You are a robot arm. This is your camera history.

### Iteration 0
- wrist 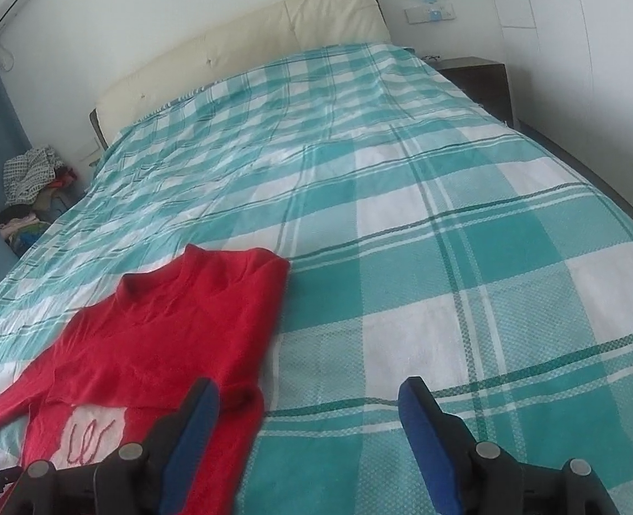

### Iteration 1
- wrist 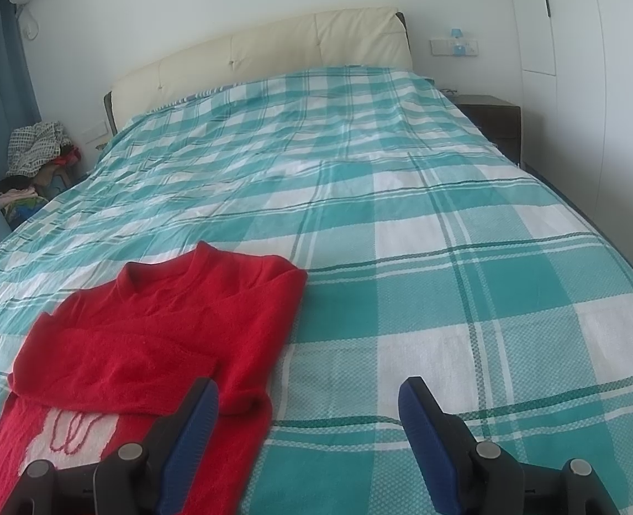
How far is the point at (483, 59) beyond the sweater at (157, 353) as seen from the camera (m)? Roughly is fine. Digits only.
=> 1.1
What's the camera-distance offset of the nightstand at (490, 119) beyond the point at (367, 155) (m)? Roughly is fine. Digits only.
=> 0.6
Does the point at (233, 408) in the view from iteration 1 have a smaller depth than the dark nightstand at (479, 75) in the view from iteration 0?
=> yes
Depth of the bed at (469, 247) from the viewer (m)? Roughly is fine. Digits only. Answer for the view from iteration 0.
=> 0.3
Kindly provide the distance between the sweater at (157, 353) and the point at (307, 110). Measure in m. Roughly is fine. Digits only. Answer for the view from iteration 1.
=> 1.1
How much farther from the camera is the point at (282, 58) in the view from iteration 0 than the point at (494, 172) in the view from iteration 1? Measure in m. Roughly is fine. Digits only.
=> 0.8
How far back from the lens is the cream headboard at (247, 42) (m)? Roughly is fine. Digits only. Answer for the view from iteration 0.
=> 1.3
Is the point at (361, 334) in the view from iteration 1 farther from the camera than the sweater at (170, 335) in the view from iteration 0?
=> no
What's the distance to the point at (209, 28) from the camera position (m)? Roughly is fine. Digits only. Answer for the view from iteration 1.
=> 1.5
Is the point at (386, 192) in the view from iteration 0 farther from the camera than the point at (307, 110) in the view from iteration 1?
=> no
